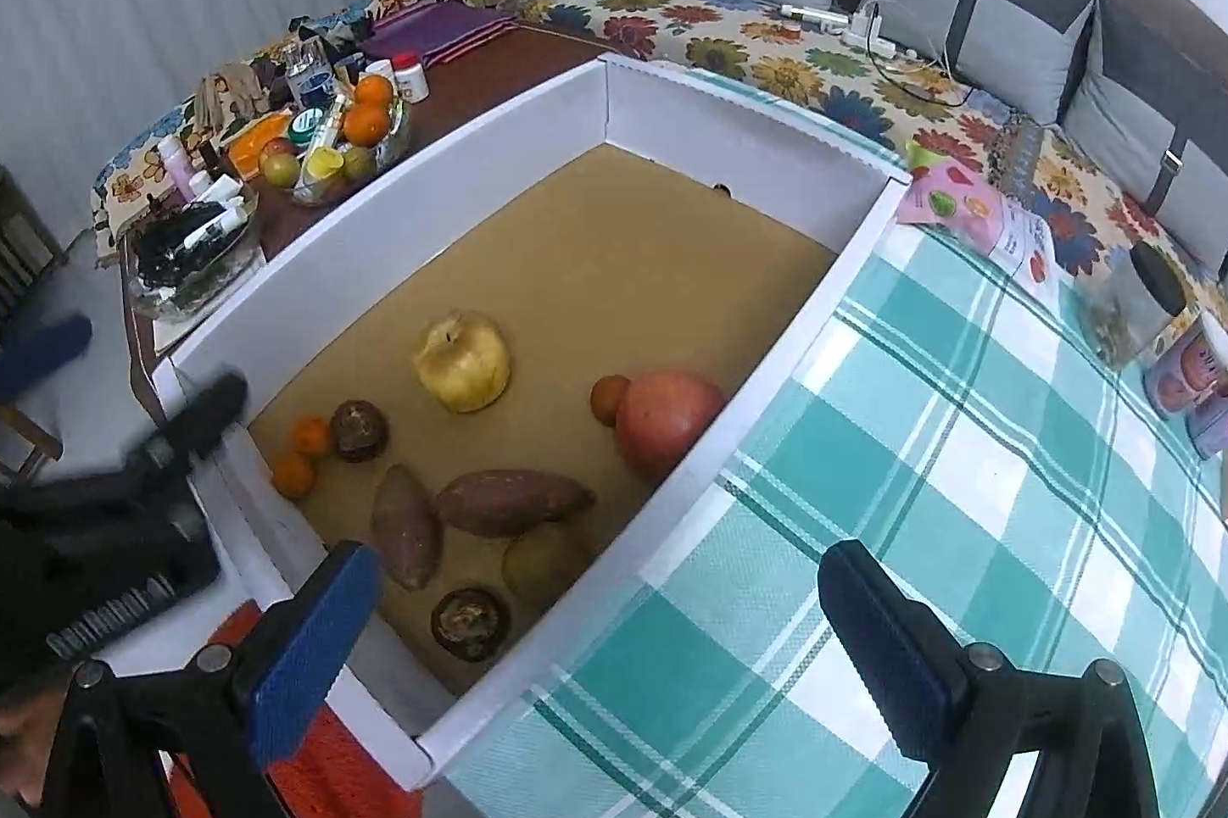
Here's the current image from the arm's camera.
The yellow apple near (466, 363) is roughly 0.06m across.
The estimated distance from the yellow apple near (466, 363) to the teal checked cloth near (970, 490) is 0.36m.
The z-distance from the camera to the yellow apple near (466, 363) is 0.32m.
Of the teal checked cloth and the white box, the more remote from the camera is the teal checked cloth.
The depth of the red apple near (665, 422) is 0.28m.
Measured point to point, the white box near (792, 354) and the red apple near (665, 422) are 0.08m apart.
